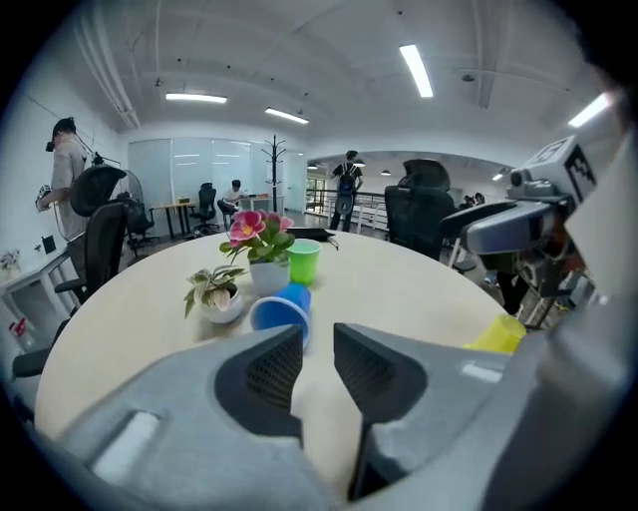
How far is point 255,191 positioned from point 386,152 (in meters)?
3.927

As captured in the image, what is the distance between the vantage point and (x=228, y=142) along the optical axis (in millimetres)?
3225

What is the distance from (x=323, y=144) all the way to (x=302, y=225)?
2.960 metres

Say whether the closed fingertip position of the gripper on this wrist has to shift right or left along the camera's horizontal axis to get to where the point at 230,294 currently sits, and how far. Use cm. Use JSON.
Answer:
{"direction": "left", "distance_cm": 13.2}

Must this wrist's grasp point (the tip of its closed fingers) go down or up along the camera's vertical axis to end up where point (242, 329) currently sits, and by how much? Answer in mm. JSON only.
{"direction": "down", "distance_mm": 56}

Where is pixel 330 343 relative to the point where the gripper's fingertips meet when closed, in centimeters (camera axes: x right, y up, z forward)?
(0.8, -6.7, 6.7)

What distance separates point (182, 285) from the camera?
0.250 meters

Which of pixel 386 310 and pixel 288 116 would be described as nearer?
pixel 386 310

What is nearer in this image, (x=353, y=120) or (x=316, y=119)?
(x=353, y=120)

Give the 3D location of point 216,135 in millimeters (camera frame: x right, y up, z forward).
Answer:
(-2665, 3060, 2932)

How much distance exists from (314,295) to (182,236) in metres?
3.967

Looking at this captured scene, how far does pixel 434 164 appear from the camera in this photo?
1.956 feet

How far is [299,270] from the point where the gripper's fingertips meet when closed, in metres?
0.168

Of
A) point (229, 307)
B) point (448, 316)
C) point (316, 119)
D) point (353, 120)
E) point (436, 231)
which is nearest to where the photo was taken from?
point (229, 307)

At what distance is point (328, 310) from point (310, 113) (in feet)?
19.104

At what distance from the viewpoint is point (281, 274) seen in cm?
24.7

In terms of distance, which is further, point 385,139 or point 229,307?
point 385,139

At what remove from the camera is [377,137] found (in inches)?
130.14

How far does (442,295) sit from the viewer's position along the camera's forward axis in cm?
27.3

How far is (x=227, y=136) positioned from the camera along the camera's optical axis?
3140 mm

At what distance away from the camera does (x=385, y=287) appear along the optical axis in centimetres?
30.0

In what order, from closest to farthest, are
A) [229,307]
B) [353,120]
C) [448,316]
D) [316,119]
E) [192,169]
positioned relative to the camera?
[229,307], [448,316], [192,169], [353,120], [316,119]

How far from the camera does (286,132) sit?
4267 millimetres

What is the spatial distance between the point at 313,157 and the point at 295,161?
0.665 meters

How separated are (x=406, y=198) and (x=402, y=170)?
450.1cm

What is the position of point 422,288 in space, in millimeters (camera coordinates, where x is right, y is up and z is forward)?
(238, -86, 299)

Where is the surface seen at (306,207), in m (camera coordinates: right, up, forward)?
(-0.436, 1.678, 5.582)
